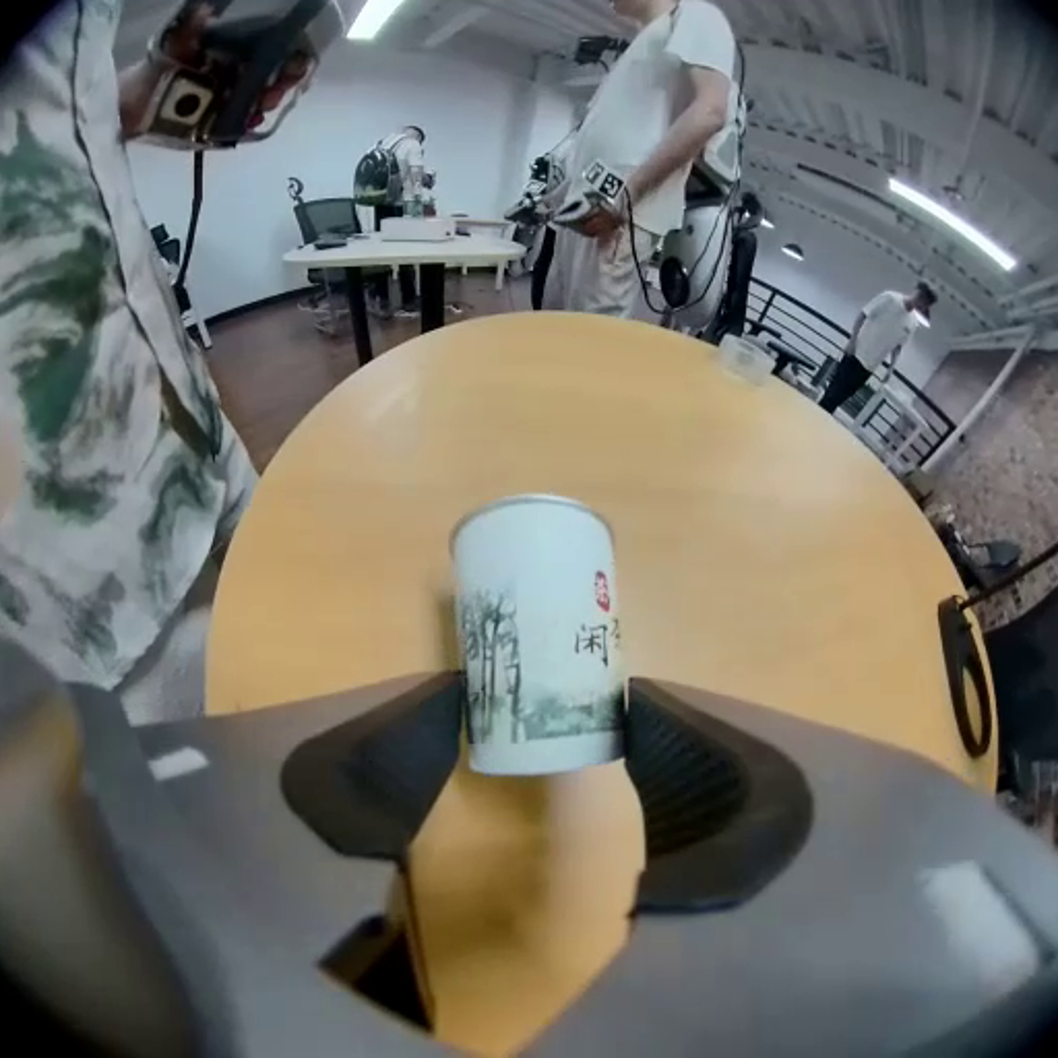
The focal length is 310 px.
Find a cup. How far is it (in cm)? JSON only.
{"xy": [534, 561], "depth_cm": 9.6}
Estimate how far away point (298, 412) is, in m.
1.218
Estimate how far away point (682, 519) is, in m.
0.231
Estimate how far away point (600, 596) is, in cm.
9.9
